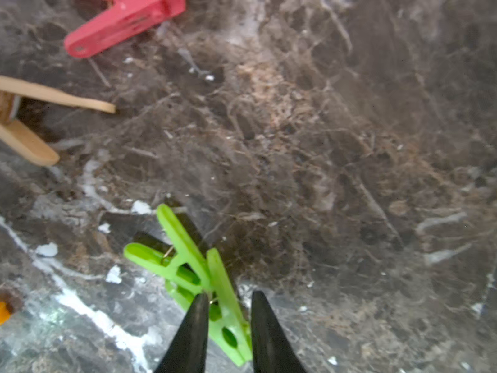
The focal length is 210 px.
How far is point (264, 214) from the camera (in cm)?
10.7
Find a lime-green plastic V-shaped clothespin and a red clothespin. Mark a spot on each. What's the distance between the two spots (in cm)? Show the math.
Lime-green plastic V-shaped clothespin: at (208, 278), depth: about 10.3 cm
Red clothespin: at (131, 16), depth: about 8.9 cm
Difference across the image: about 11.4 cm
Depth difference = 10.3 - 8.9 = 1.4 cm
Distance = sqrt(difference across the image^2 + depth difference^2) = sqrt(11.4^2 + 1.4^2) = 11.5 cm
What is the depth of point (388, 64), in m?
0.10
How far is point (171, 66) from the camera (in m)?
0.10
